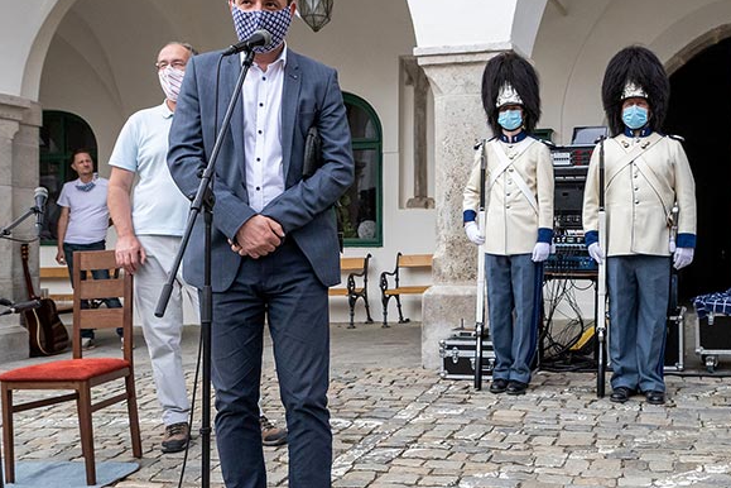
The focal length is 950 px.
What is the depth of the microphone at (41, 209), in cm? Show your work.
Edges: (41, 186), (39, 238)
Real size parallel to the image plane: about 19.5 cm
Size in the image = sqrt((41 - 39)^2 + (238 - 186)^2) = 52 px
Distance from the camera = focal length * real size / size in the image = 950 * 19.5 / 52 = 356.2 cm
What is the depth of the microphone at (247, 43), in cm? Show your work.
Edges: (223, 56), (270, 34)
Real size parallel to the image plane: about 15.0 cm
Size in the image = sqrt((270 - 223)^2 + (56 - 34)^2) = 52 px
Distance from the camera = focal length * real size / size in the image = 950 * 15.0 / 52 = 274.0 cm
